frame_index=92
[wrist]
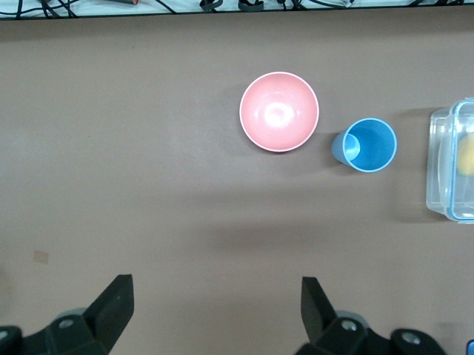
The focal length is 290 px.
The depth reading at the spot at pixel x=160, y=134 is 54.4 centimetres.
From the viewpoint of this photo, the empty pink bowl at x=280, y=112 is 52.2 centimetres away.
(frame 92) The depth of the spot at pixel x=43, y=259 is 56.4 centimetres.
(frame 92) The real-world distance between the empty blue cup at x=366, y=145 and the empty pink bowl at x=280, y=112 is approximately 16.4 centimetres.
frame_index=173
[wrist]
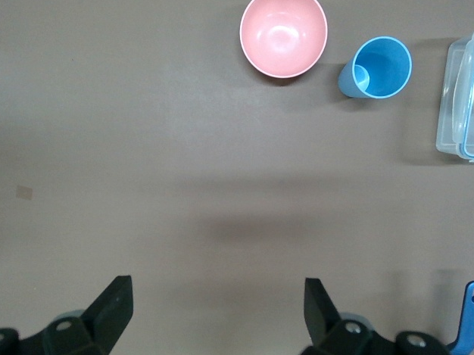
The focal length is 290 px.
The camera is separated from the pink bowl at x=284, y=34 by 48.0 centimetres.
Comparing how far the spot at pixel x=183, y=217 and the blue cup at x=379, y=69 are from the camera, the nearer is the blue cup at x=379, y=69.
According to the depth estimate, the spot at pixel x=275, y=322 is 57.4 centimetres from the camera.
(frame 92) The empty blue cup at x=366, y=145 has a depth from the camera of 50.9 centimetres.
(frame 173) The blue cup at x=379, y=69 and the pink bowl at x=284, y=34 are 16.3 centimetres apart.
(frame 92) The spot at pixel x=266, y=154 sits 54.2 centimetres from the camera.
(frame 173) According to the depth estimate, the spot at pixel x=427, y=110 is 50.7 centimetres from the camera.
